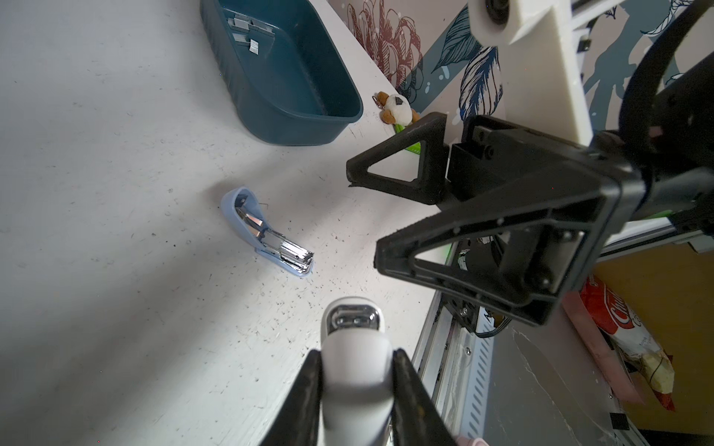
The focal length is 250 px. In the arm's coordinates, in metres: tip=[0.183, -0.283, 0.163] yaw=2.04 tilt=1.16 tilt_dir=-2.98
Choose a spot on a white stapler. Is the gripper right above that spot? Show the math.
White stapler: at (354, 370)
Going straight down, the gripper lands at: (353, 362)
Offset right in the image: about -0.010 m
Offset up in the image: about -0.004 m
Image right, in the arm's axes = (cos(yaw), sin(yaw)) = (cos(2.04), sin(2.04)) = (-0.452, 0.892)
Image up, in the arm's axes = (-sin(yaw), cos(yaw)) = (-0.892, -0.452)
Move = offset right * image right + offset up * image up = -0.010 * (-0.452, 0.892) + (-0.004) * (-0.892, -0.452) = (0.008, -0.007) m
New position = tip + move = (0.183, -0.283) + (0.008, -0.007) = (0.191, -0.290) m
Distance to move = sqrt(0.008^2 + (-0.007)^2) = 0.011 m
Lined up (within 0.02 m)? 0.011 < 0.02, so yes
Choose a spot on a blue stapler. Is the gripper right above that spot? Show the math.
Blue stapler: at (266, 235)
Going straight down, the gripper lands at: (353, 362)
Offset right in the image: about -0.010 m
Offset up in the image: about 0.113 m
Image right, in the arm's axes = (cos(yaw), sin(yaw)) = (cos(2.04), sin(2.04)) = (-0.452, 0.892)
Image up, in the arm's axes = (-sin(yaw), cos(yaw)) = (-0.892, -0.452)
Move = offset right * image right + offset up * image up = -0.010 * (-0.452, 0.892) + 0.113 * (-0.892, -0.452) = (-0.096, -0.060) m
New position = tip + move = (0.183, -0.283) + (-0.096, -0.060) = (0.087, -0.343) m
Distance to move = sqrt((-0.096)^2 + (-0.060)^2) = 0.113 m
Lined up (within 0.02 m)? 0.113 >= 0.02, so no
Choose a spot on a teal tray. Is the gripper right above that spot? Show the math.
Teal tray: at (263, 108)
Going straight down, the gripper lands at: (353, 362)
Offset right in the image: about -0.048 m
Offset up in the image: about 0.223 m
Image right, in the arm's axes = (cos(yaw), sin(yaw)) = (cos(2.04), sin(2.04)) = (-0.452, 0.892)
Image up, in the arm's axes = (-sin(yaw), cos(yaw)) = (-0.892, -0.452)
Move = offset right * image right + offset up * image up = -0.048 * (-0.452, 0.892) + 0.223 * (-0.892, -0.452) = (-0.177, -0.144) m
New position = tip + move = (0.183, -0.283) + (-0.177, -0.144) = (0.006, -0.427) m
Distance to move = sqrt((-0.177)^2 + (-0.144)^2) = 0.228 m
Lined up (within 0.02 m)? 0.228 >= 0.02, so no
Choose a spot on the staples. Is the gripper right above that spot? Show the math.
Staples: at (248, 28)
Going straight down, the gripper lands at: (353, 362)
Offset right in the image: about -0.095 m
Offset up in the image: about 0.409 m
Image right, in the arm's axes = (cos(yaw), sin(yaw)) = (cos(2.04), sin(2.04)) = (-0.452, 0.892)
Image up, in the arm's axes = (-sin(yaw), cos(yaw)) = (-0.892, -0.452)
Move = offset right * image right + offset up * image up = -0.095 * (-0.452, 0.892) + 0.409 * (-0.892, -0.452) = (-0.322, -0.270) m
New position = tip + move = (0.183, -0.283) + (-0.322, -0.270) = (-0.139, -0.553) m
Distance to move = sqrt((-0.322)^2 + (-0.270)^2) = 0.420 m
Lined up (within 0.02 m)? 0.420 >= 0.02, so no
